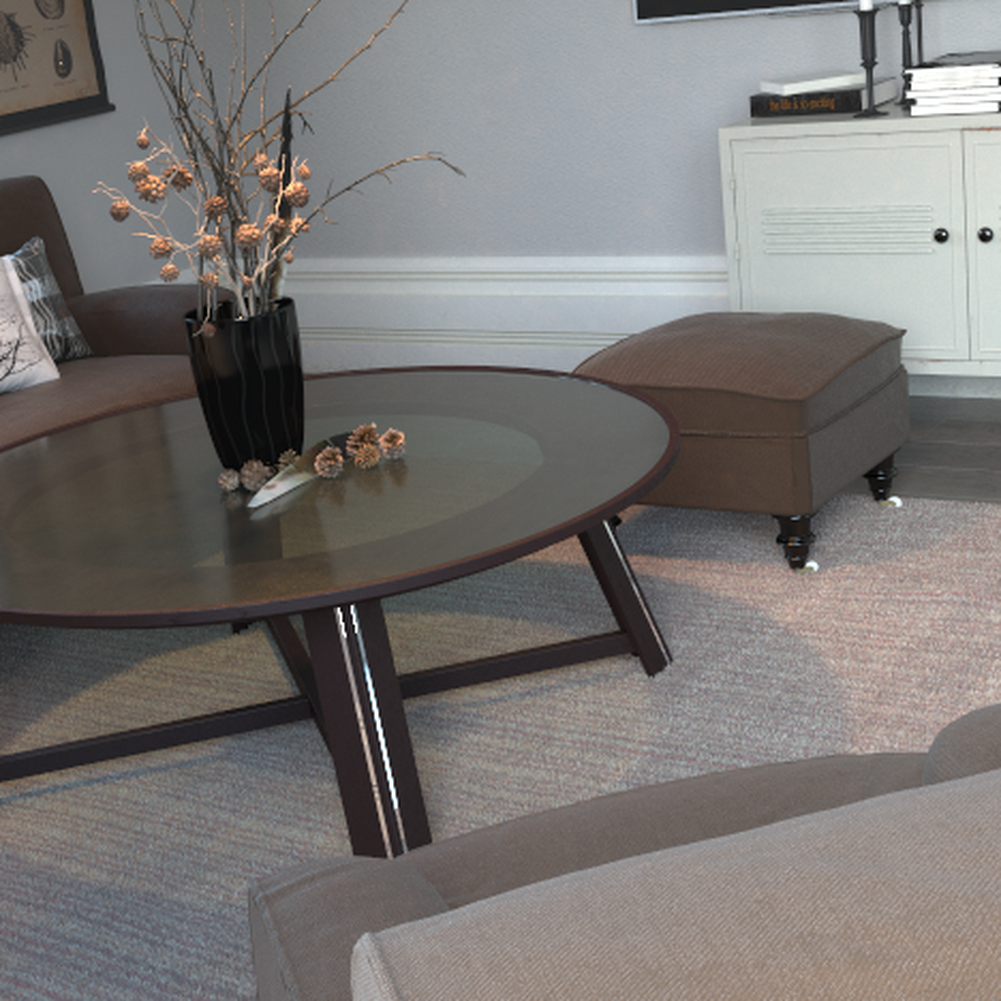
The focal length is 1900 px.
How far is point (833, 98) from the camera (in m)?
4.43
